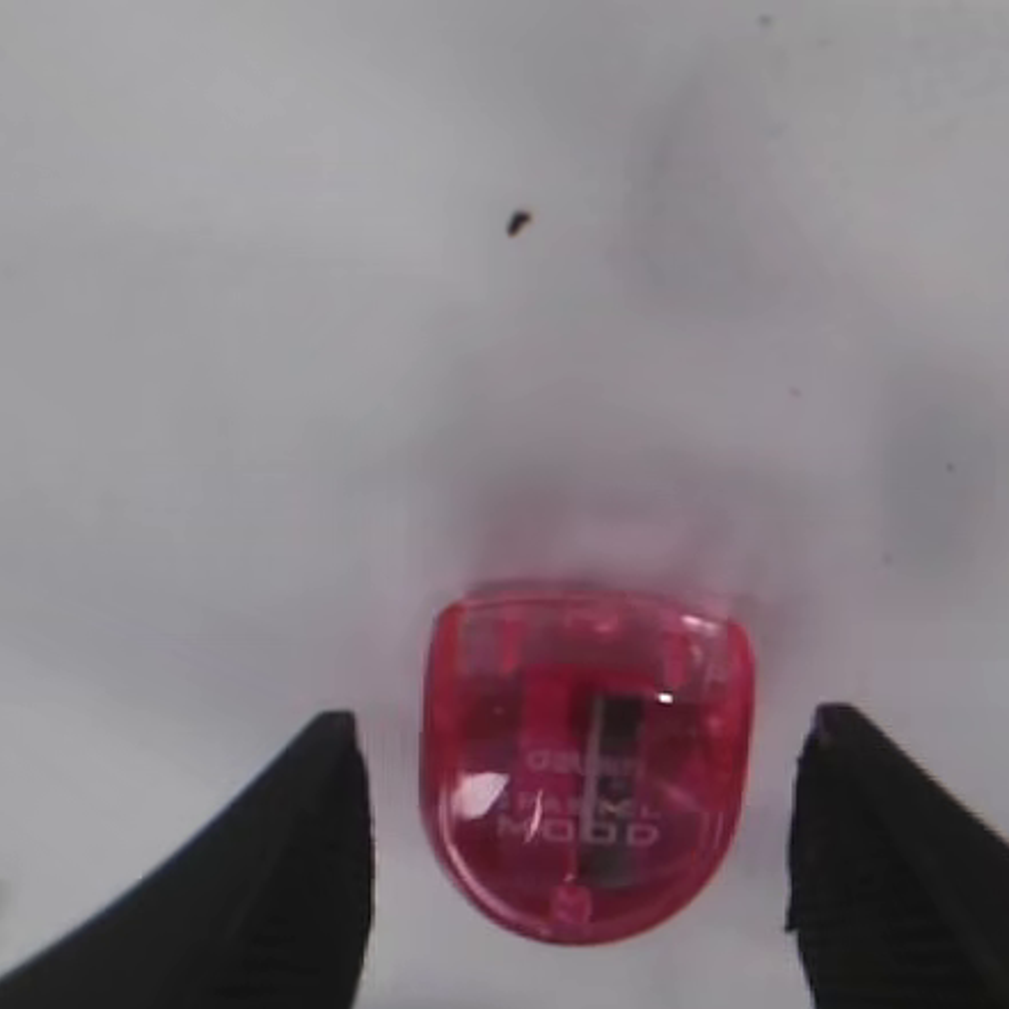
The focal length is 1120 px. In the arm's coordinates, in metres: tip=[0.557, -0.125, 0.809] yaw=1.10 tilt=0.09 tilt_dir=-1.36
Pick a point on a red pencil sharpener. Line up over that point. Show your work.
Red pencil sharpener: at (586, 760)
Where the gripper would land: (575, 741)
Gap right in the image ≈ 0.001 m
Gap up in the image ≈ -0.002 m
Image right, in the arm's axes = (cos(yaw), sin(yaw)) = (cos(1.10), sin(1.10)) = (0.454, 0.891)
Image up, in the arm's axes = (-sin(yaw), cos(yaw)) = (-0.891, 0.454)
Move = gap right × image right + gap up × image up = 0.001 × (0.454, 0.891) + (-0.002) × (-0.891, 0.454) = (0.002, 0.000) m
New position = tip + move = (0.557, -0.125) + (0.002, 0.000) = (0.559, -0.125) m
Length of the move = √(0.002² + 0.000²) = 0.002 m
Lined up before the move (within 0.02 m)? 0.002 < 0.02, so yes
